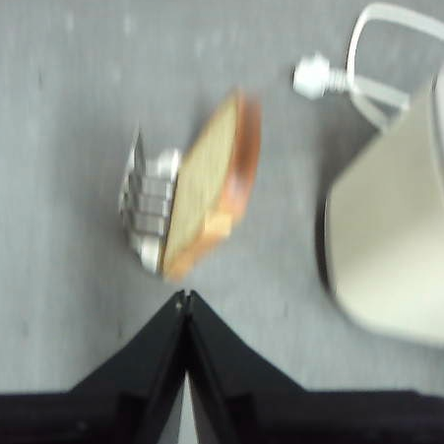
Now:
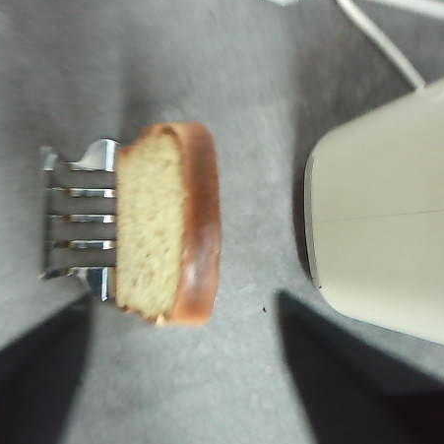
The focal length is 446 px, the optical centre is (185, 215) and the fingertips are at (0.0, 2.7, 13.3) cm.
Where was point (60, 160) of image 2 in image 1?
[140, 155]
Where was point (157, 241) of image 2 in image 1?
[209, 174]
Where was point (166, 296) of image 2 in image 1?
[213, 194]
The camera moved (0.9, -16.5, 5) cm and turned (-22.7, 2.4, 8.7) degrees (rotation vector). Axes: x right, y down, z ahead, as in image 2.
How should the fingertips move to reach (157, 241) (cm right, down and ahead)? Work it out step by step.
In image 1: (209, 174)
Lens distortion: small
Without the rotation = (209, 174) rotated by (22.7, -2.4, -8.7) degrees = (170, -23)
Parallax in y = -23 - 241 = -264 px
Pixels from centre = -23 - 215 = -238 px
Depth = (focal length * move down - pixels from centre * move ahead) / parallax = (446 * (-16.5) - (-238) * 5) / (-264) = (-7359 - (-1190)) / (-264) = -6169 / (-264) = 23.4 cm
Right of the camera = (x - centre x) * depth / focal length = (157 - 185) * 23.4 / 446 = -1.5 cm
Down from the camera = (y - centre y) * depth / focal length = (241 - 215) * 23.4 / 446 = 1.4 cm
From the fingertips = (right, down, depth) - fingertips = (-1.5, 1.4, 23.4) - (0.0, 2.7, 13.3) = (-1.5, -1.3, 10.1) cm
Between the fingers? no
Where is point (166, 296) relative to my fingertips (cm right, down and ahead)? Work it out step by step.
In image 1: (213, 194)
Lens distortion: small
Without the rotation = (213, 194) rotated by (22.7, -2.4, -8.7) degrees = (178, 1)
Parallax in y = 1 - 296 = -295 px
Pixels from centre = 1 - 215 = -214 px
Depth = (focal length * move down - pixels from centre * move ahead) / parallax = (446 * (-16.5) - (-214) * 5) / (-295) = (-7359 - (-1070)) / (-295) = -6289 / (-295) = 21.3 cm
Right of the camera = (x - centre x) * depth / focal length = (166 - 185) * 21.3 / 446 = -0.9 cm
Down from the camera = (y - centre y) * depth / focal length = (296 - 215) * 21.3 / 446 = 3.9 cm
From the fingertips = (right, down, depth) - fingertips = (-0.9, 3.9, 21.3) - (0.0, 2.7, 13.3) = (-0.9, 1.2, 8.0) cm
Between the fingers? no
